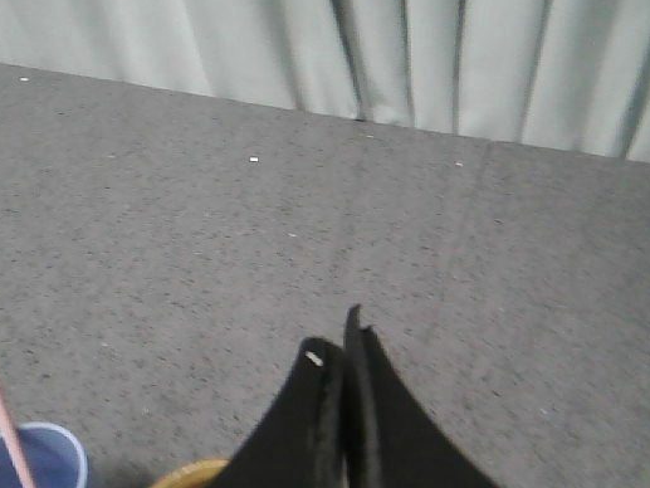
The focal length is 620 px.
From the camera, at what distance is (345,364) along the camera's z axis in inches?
3.97

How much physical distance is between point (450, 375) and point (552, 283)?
5.21 inches

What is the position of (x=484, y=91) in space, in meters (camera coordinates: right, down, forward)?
(0.167, -0.160, 0.641)

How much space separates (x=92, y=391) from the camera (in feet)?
1.62

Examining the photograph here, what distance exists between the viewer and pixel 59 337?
0.54 m

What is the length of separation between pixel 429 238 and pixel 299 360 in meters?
0.49

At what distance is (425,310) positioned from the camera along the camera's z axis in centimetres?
52.7

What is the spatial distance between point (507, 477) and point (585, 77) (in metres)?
0.39

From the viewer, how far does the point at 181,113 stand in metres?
0.76

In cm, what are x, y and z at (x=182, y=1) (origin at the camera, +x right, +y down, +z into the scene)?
(-16.1, -27.4, 69.2)

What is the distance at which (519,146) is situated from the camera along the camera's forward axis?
0.67 metres

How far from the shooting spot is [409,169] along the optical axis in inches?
25.82

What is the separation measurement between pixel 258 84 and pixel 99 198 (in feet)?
0.76

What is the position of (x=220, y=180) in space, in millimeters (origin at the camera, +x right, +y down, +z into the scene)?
(-112, -68, 663)

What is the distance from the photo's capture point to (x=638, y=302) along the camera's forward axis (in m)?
0.52

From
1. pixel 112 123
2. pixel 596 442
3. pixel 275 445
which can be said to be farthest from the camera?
pixel 112 123

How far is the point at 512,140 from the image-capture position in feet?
2.21

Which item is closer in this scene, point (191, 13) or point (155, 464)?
point (155, 464)

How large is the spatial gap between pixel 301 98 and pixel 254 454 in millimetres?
694

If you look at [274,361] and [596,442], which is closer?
[596,442]

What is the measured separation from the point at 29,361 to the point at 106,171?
243 mm

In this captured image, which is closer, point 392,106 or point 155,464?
point 155,464

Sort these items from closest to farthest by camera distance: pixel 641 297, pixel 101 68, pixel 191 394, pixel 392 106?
pixel 191 394
pixel 641 297
pixel 392 106
pixel 101 68
